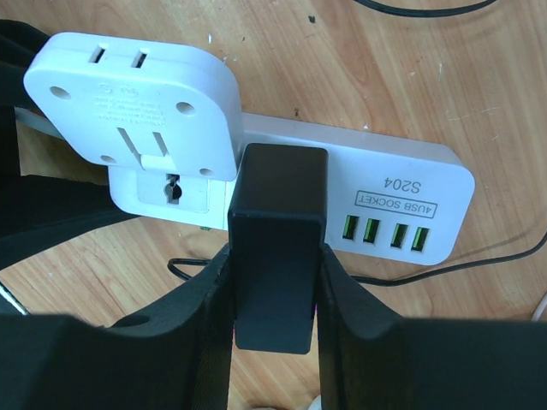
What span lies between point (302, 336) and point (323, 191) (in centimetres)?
5.8

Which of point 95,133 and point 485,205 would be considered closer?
point 95,133

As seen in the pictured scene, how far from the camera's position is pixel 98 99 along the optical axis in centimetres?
11.7

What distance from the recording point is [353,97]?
0.168m

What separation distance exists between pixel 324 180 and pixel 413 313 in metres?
0.131

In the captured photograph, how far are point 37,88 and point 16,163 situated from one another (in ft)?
0.322

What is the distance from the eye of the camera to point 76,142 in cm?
13.9

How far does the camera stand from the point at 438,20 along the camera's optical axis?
0.488 feet

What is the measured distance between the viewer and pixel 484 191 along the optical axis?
175mm

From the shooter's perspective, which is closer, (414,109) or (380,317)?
(380,317)

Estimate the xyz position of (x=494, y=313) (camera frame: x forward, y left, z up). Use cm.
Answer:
(20.2, -12.6, -6.2)

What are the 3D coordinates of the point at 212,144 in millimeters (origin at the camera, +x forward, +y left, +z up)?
(126, 20, 21)

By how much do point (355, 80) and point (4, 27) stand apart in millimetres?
151

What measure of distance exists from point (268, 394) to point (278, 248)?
18.6 centimetres

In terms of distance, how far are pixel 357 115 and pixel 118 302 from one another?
0.628 ft

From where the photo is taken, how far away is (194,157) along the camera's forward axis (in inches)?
5.31

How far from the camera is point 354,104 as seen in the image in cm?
16.9

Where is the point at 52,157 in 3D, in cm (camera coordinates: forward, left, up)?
(20.9, 12.2, 2.7)

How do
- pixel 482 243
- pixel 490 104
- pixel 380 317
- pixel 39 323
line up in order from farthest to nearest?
pixel 482 243
pixel 490 104
pixel 380 317
pixel 39 323

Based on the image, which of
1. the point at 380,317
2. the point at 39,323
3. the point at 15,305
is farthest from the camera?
the point at 15,305

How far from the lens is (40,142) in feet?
0.677

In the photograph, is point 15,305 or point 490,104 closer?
point 490,104

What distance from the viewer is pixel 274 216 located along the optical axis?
0.111 metres
